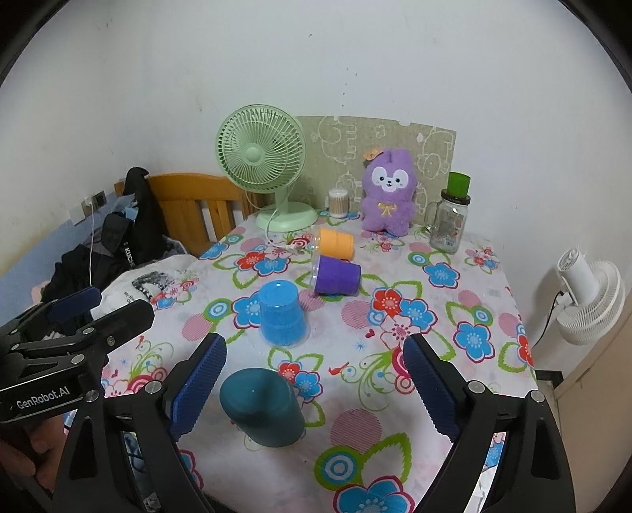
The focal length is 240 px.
<question>Work out whether the surface at [381, 402] or the surface at [179, 95] is the more distant one.</question>
<answer>the surface at [179, 95]</answer>
<question>Work out whether the surface at [341, 437] or the surface at [343, 217] is the more distant one.</question>
<answer>the surface at [343, 217]</answer>
<question>Work out whether the surface at [351, 357] or the surface at [248, 260] is the more distant one.</question>
<answer>the surface at [248, 260]</answer>
<question>how far away is the surface at [290, 81] from the camera in this shot
Give it in meters.</question>
<answer>approximately 0.521 meters</answer>
<question>Work out how far the surface at [351, 357] is from the surface at [381, 402]. Give it in meters.</question>
<answer>approximately 0.079 meters</answer>
